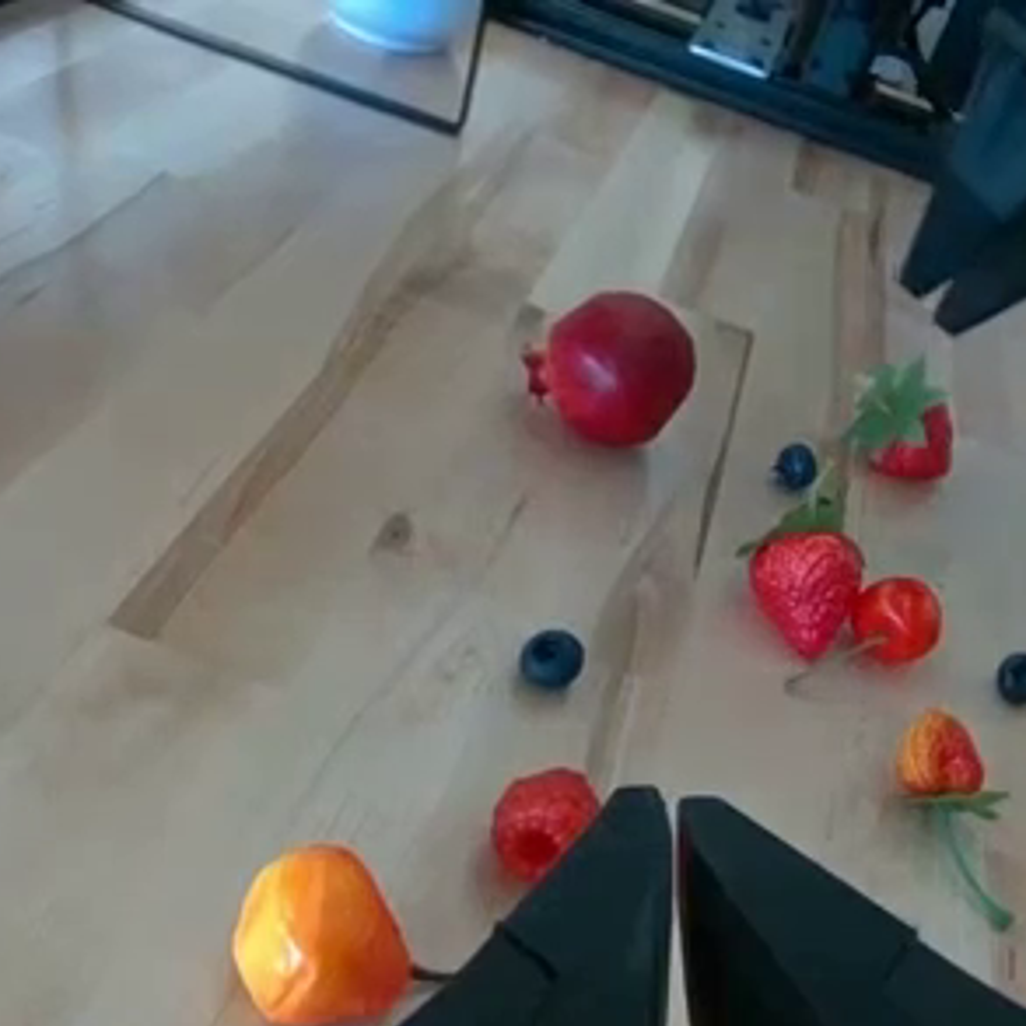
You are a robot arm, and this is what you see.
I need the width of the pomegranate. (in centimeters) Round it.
Approx. 5 centimetres.
